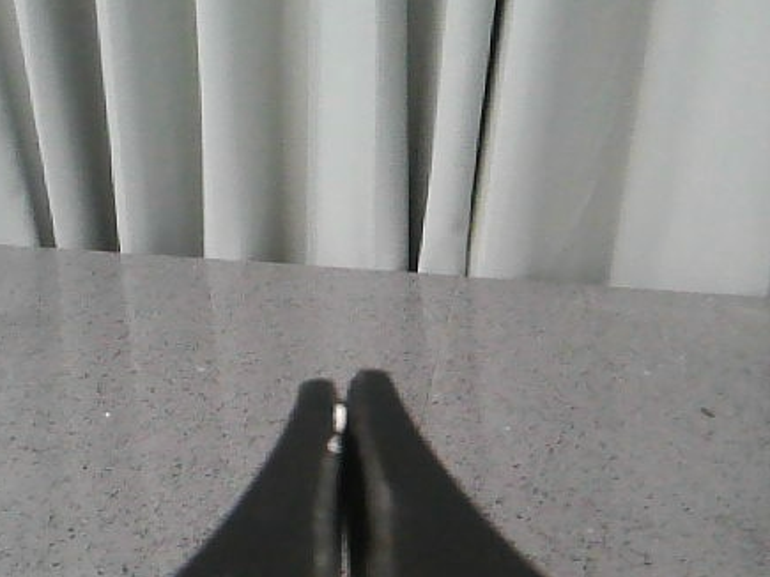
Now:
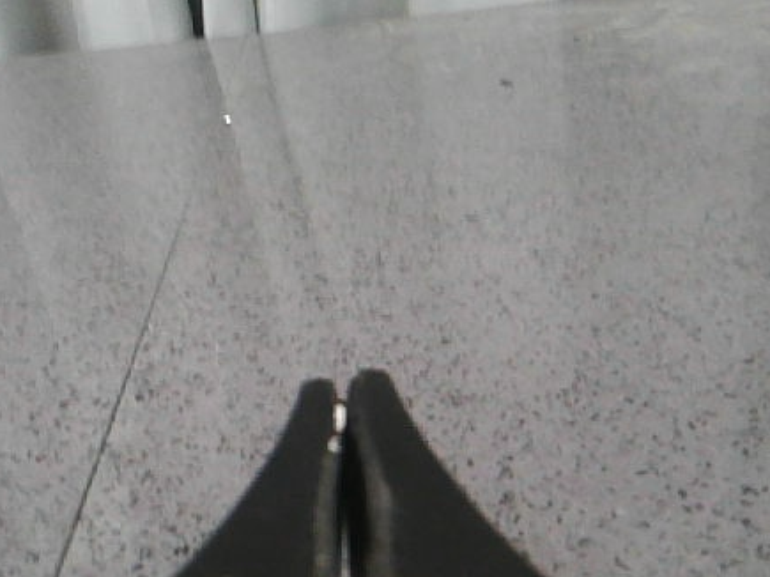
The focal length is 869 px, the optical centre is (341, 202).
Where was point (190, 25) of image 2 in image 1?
[406, 263]
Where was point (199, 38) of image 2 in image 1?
[412, 272]
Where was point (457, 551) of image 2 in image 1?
on the gripper
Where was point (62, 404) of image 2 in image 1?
out of view
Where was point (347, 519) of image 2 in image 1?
on the gripper
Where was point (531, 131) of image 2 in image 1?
[726, 494]
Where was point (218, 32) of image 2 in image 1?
[430, 271]
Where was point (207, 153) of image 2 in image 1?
hidden
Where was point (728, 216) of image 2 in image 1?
out of view
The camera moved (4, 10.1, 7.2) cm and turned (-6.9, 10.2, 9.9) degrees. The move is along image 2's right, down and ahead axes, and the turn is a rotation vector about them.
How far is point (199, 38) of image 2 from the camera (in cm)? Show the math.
Same point in image 1: (412, 272)
Lens distortion: small
Without the rotation = (412, 272) rotated by (6.9, -10.2, -9.9) degrees = (259, 168)
Disparity in y = 168 - 38 = 130 px
Pixels from centre = 168 - 202 = -34 px
Depth = (focal length * move down - pixels from centre * move ahead) / disparity = (869 * 10.1 - (-34) * 7.2) / 130 = (8776.9 - (-244.8)) / 130 = 9021.7 / 130 = 69.4 cm
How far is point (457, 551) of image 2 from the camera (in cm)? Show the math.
Same point in image 1: it moves with the camera, so can't triangulate
Estimated depth ~ 7.3 cm
